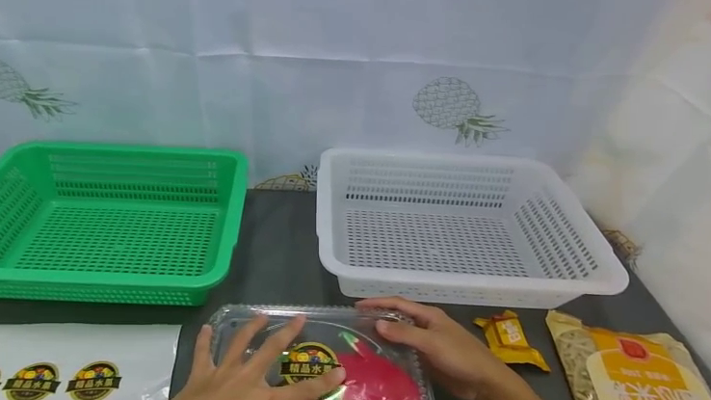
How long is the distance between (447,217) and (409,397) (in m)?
0.378

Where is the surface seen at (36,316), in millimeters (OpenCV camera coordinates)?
(-384, 158, 497)

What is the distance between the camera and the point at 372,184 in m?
0.714

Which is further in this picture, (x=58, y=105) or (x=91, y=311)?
(x=58, y=105)

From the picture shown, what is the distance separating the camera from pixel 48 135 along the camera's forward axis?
611 mm

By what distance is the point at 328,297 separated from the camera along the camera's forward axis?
58.6 cm

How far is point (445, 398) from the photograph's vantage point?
464mm

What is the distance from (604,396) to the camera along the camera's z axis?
520 millimetres

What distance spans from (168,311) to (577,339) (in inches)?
19.15

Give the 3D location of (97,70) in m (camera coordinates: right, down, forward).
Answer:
(-0.335, -0.186, 0.525)

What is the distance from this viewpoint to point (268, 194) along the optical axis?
2.376 ft

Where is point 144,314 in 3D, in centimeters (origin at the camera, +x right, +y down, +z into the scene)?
(-26.0, 15.8, 52.7)

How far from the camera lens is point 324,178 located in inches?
24.20

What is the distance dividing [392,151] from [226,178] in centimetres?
26.0

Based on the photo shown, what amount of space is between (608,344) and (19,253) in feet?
2.439

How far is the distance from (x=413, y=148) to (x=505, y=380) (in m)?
0.381

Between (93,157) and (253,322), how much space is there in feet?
1.348

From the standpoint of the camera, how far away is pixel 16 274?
0.453 meters

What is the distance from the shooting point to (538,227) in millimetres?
690
